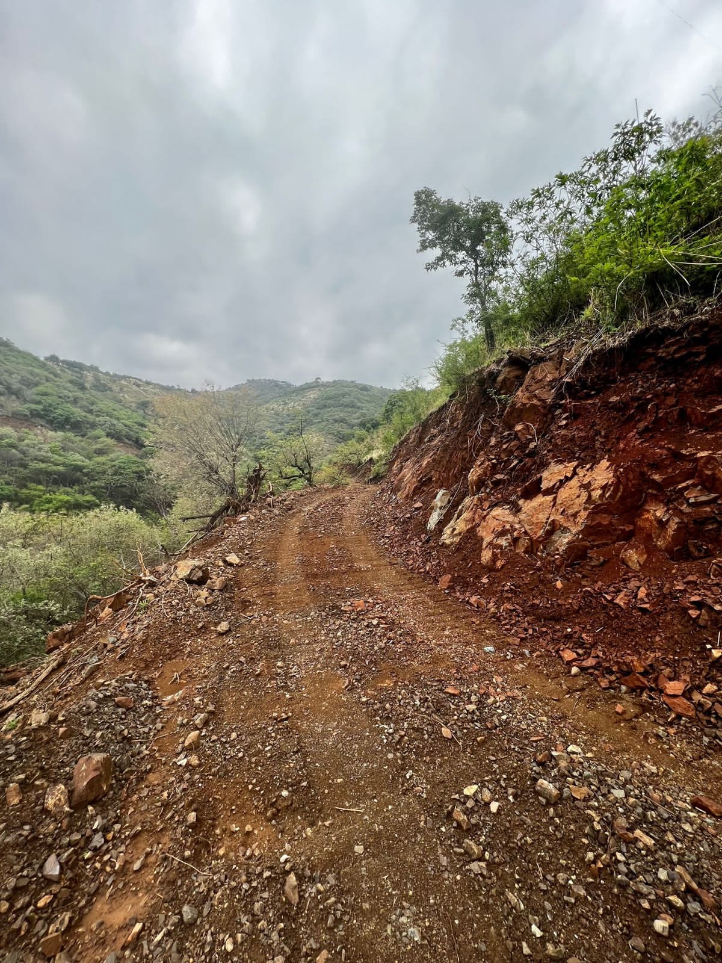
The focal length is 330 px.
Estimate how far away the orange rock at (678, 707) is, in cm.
262.7
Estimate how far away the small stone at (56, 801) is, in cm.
219.1
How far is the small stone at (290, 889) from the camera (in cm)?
186.5
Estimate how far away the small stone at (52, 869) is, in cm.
186.8
